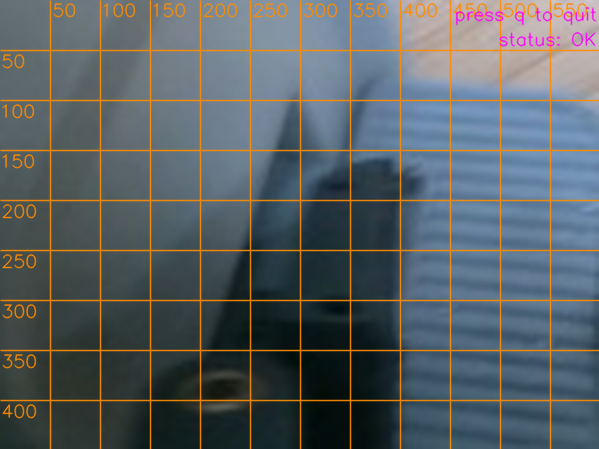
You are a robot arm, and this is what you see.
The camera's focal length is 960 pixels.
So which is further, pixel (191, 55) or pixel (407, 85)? Pixel (407, 85).
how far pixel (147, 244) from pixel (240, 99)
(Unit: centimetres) Approx. 2.1 centimetres.
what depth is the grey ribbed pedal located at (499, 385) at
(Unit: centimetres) Approx. 9.9 centimetres.
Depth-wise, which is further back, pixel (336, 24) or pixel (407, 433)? Pixel (336, 24).
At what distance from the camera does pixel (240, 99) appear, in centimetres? Approx. 10.2 centimetres.
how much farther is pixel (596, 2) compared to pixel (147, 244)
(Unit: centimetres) Approx. 6.4 centimetres.
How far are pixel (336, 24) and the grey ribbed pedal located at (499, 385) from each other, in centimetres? Approx. 5.6 centimetres.
